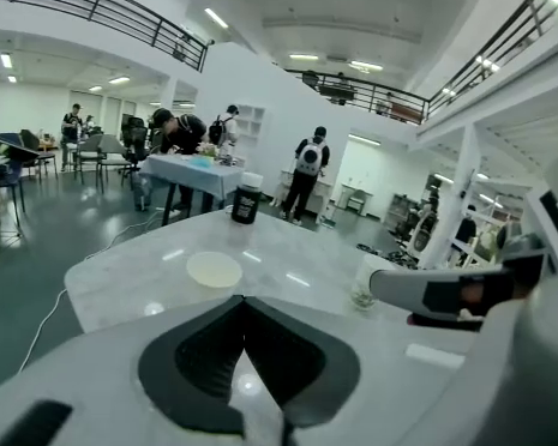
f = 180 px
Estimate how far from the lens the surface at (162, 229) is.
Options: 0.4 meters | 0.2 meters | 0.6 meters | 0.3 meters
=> 0.4 meters
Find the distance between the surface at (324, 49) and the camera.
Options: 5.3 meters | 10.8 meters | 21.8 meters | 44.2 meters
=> 5.3 meters
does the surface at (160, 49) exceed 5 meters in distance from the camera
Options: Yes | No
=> No
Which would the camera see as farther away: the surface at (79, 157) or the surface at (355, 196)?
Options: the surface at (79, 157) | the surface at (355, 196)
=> the surface at (355, 196)
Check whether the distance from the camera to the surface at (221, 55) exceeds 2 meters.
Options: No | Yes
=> Yes
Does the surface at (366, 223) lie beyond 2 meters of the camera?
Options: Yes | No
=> Yes
